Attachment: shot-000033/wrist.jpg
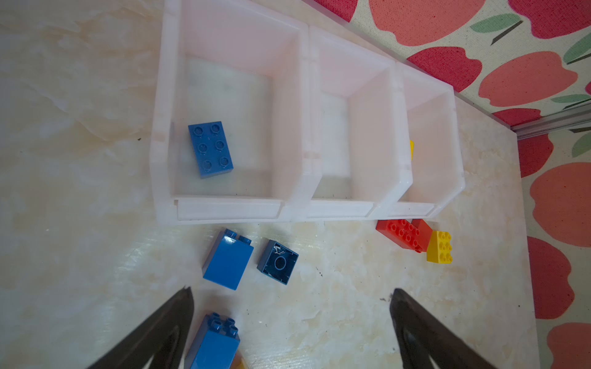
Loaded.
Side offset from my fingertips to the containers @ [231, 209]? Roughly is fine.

Left by 5 centimetres.

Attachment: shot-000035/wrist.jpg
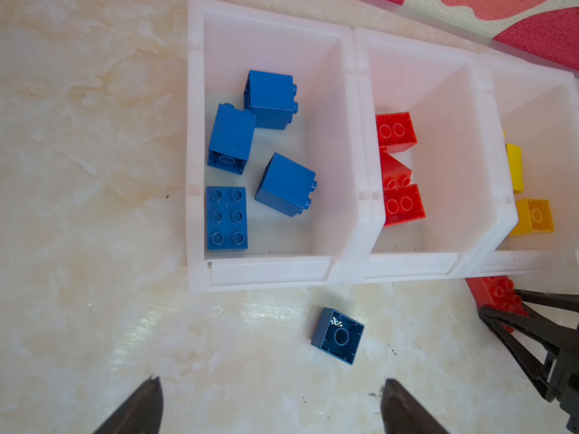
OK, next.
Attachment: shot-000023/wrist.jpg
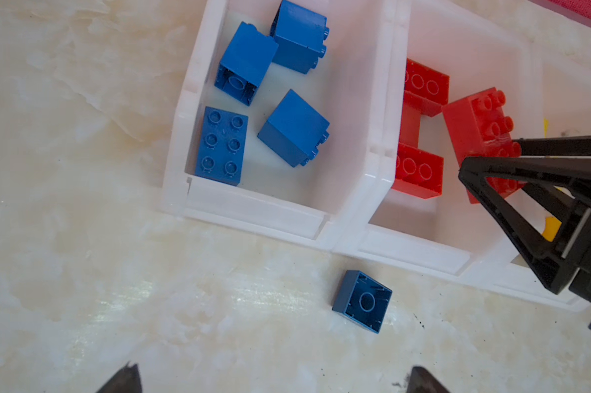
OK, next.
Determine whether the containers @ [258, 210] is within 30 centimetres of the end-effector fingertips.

Yes.

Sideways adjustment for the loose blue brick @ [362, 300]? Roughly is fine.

Right by 7 centimetres.

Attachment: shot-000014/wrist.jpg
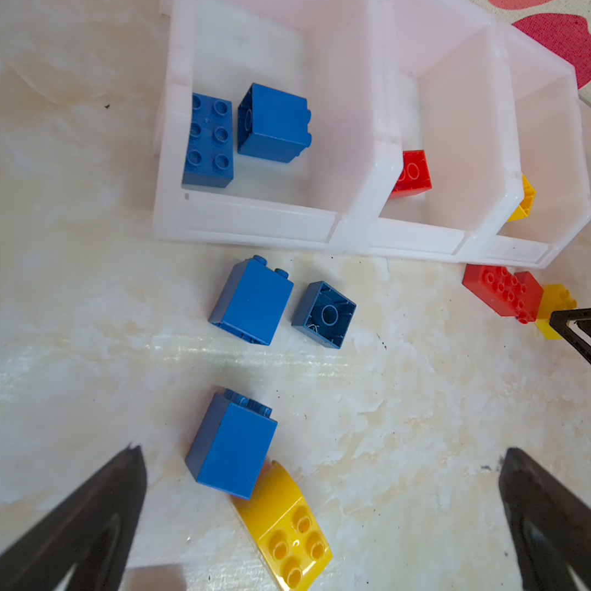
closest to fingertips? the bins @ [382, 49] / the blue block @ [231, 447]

The blue block.

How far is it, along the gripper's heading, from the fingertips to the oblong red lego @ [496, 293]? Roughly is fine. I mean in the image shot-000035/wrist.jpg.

Approx. 16 centimetres.

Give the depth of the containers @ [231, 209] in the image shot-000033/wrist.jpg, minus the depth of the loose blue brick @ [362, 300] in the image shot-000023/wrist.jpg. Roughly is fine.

-7 centimetres.

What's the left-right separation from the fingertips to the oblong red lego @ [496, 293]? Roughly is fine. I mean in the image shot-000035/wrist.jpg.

Right by 22 centimetres.

